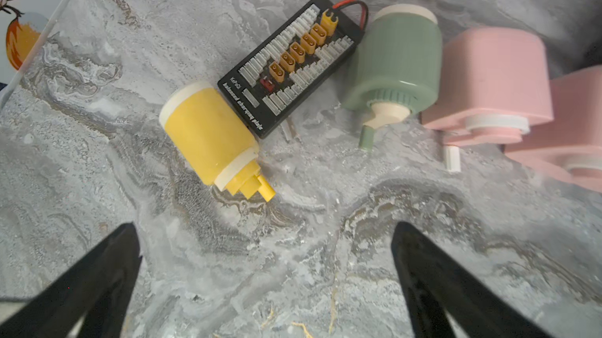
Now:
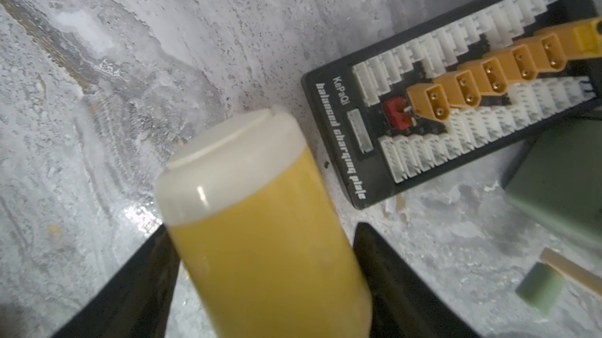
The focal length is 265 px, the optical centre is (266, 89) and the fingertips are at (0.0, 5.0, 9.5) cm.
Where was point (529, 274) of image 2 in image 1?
[360, 136]
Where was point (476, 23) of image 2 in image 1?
[288, 32]
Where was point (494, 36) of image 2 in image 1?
[299, 34]
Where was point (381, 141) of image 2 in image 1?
[263, 99]
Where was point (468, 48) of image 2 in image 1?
[288, 44]
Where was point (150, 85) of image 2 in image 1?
[144, 121]
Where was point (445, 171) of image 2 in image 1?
[301, 101]
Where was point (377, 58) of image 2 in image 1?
[248, 63]
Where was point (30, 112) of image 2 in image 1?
[81, 161]
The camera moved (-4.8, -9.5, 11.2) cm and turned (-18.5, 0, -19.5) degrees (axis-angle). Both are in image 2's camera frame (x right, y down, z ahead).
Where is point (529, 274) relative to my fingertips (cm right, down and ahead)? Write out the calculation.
Same point in image 1: (360, 136)
Lens distortion: small
Corrected for the turn = (360, 136) rotated by (18.5, 0, 19.5) degrees = (352, 80)
Shift in y = 80 − 274 = -194 px
Pixels from centre = 80 − 89 = -9 px
Depth = (focal length × move down − pixels from centre × move ahead) / shift = (265 × (-9.5) − (-9) × 11.2) / (-194) = (-2517.5 − (-100.8)) / (-194) = -2416.7 / (-194) = 12.5 cm
Right of the camera ≈ 12.5 cm
Down from the camera ≈ 8.3 cm
Offset = (right, down, depth) − fingertips = (12.5, 8.3, 12.5) − (0.0, 5.0, 9.5) = (12.5, 3.3, 3.0) cm
Is that point where the fingertips would close? no
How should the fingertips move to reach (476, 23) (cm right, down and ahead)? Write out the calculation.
Same point in image 1: (288, 32)
Lens distortion: small
Corrected for the turn = (288, 32) rotated by (18.5, 0, 19.5) degrees = (327, -53)
Shift in x = 327 − 476 = -149 px
Pixels from centre = 327 − 266 = 61 px
Depth = (focal length × move right − pixels from centre × move ahead) / shift = (265 × (-4.8) − 61 × 11.2) / (-149) = (-1272 − 683.2) / (-149) = -1955.2 / (-149) = 13.1 cm
Right of the camera ≈ 10.5 cm
Down from the camera ≈ -3.1 cm
Offset = (right, down, depth) − fingertips = (10.5, -3.1, 13.1) − (0.0, 5.0, 9.5) = (10.5, -8.1, 3.6) cm
Is that point where the fingertips would close? no
